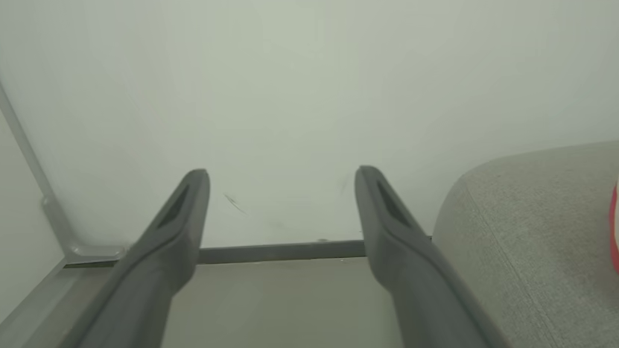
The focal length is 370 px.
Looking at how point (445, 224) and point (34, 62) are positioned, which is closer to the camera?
point (445, 224)

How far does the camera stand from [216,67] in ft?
2.439

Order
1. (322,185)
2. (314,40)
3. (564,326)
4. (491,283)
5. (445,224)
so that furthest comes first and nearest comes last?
(322,185), (314,40), (445,224), (491,283), (564,326)

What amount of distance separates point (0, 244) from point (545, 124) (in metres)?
1.160

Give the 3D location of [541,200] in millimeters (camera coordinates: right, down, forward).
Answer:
(234, 27, 402)

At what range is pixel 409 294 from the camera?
0.076 m

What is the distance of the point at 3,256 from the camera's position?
2.456 ft

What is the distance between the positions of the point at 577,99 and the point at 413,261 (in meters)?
0.788

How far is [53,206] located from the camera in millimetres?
900

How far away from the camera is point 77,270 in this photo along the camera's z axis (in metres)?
0.959

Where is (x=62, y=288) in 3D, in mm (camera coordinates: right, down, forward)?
(-659, 305, 895)

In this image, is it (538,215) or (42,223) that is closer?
(538,215)

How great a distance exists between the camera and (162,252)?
79 mm

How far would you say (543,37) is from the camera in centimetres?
67.0

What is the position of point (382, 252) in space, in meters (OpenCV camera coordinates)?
(0.017, 0.019, 0.089)

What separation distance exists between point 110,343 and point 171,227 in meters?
0.031

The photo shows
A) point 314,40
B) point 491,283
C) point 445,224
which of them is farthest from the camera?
point 314,40

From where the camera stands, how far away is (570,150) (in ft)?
1.602

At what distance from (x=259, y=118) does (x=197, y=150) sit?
168 millimetres

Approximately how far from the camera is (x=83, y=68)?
0.768m

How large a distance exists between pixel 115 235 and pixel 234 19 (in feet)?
2.154

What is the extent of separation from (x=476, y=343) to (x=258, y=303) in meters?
0.820
